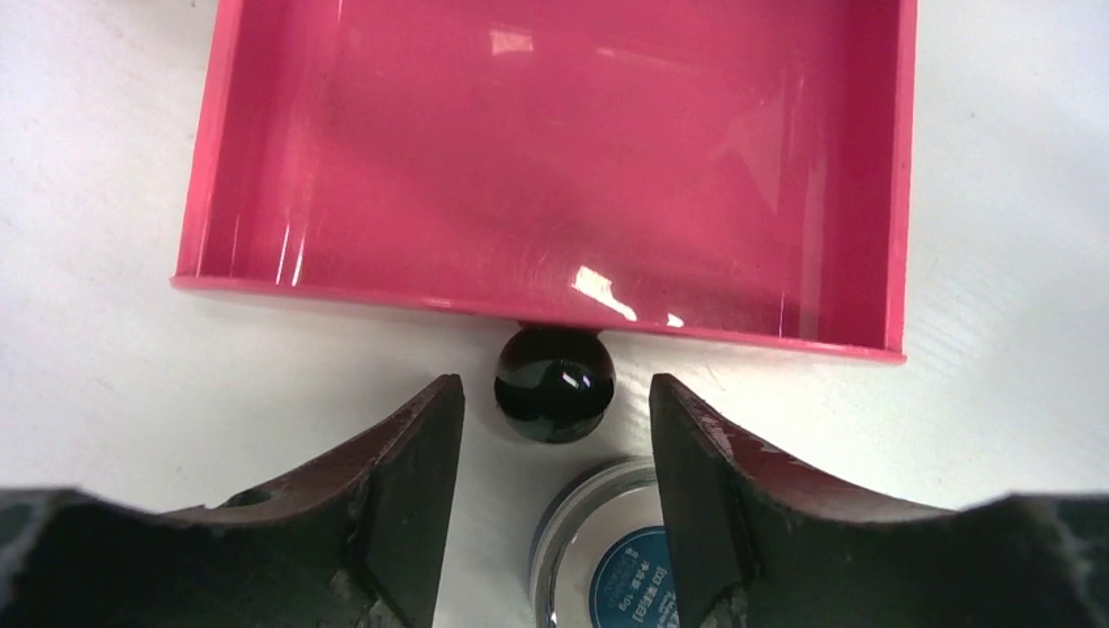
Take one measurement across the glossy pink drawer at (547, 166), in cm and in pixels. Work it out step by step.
Actual size ≈ 17.6 cm
Edge pixels: (194, 153), (908, 180)
Apparent size = √((908 - 194)² + (180 - 153)²) = 715 px
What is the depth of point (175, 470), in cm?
14.8
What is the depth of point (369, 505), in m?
0.074
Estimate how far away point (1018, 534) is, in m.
0.035
